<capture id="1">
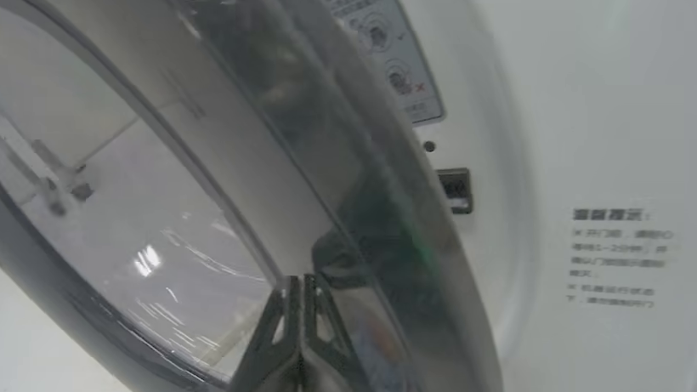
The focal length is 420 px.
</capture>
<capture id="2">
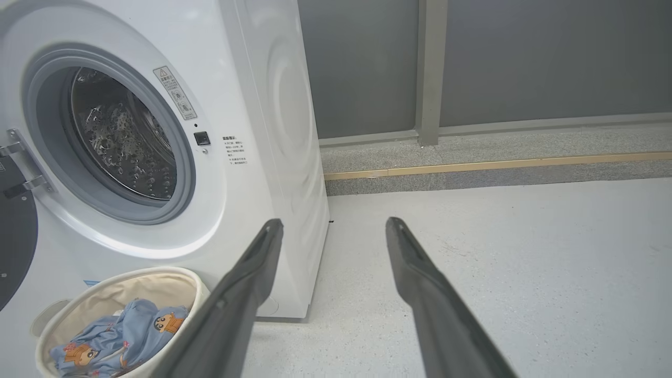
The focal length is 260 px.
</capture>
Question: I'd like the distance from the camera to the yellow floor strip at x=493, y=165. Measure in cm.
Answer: Approximately 107.6 cm.

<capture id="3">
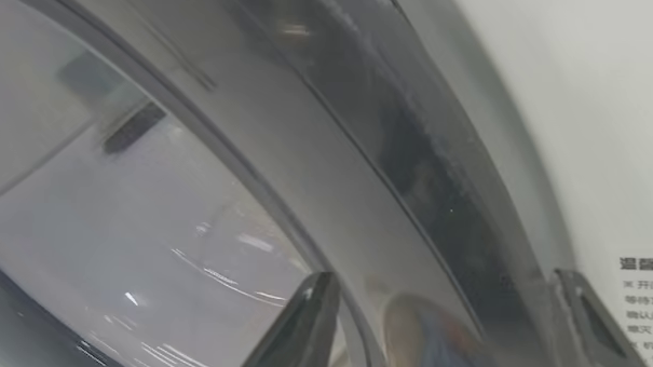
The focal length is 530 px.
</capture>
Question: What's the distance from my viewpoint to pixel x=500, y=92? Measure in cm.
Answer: Pixel x=500, y=92 sits about 14.2 cm away.

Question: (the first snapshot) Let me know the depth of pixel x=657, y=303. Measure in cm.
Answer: Roughly 17.5 cm from the viewpoint.

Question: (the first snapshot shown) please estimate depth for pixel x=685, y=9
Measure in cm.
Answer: It's about 13.3 cm away.

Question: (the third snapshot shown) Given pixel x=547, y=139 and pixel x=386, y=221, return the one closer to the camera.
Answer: The nearer one is pixel x=386, y=221.

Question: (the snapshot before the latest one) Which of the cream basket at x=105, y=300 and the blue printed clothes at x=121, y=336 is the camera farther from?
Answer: The more distant is the cream basket.

